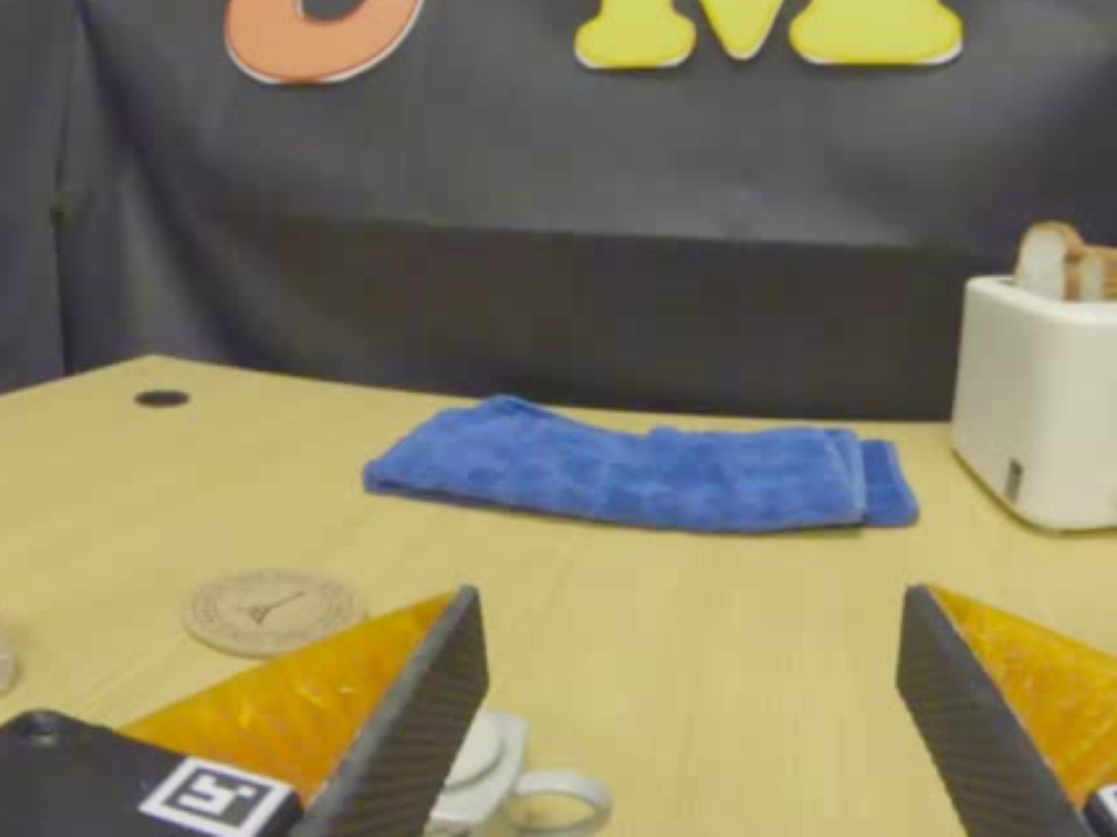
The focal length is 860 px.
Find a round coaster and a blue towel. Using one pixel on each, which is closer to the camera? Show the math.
Round coaster: at (262, 613), depth ≈ 36.0 cm
Blue towel: at (506, 456), depth ≈ 58.8 cm
Comparison: 36.0 < 58.8
Closer to the camera: round coaster
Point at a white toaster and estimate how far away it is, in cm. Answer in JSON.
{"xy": [1076, 372], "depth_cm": 48.0}
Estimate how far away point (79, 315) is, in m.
0.85
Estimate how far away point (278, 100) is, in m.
0.83
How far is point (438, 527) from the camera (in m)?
0.50
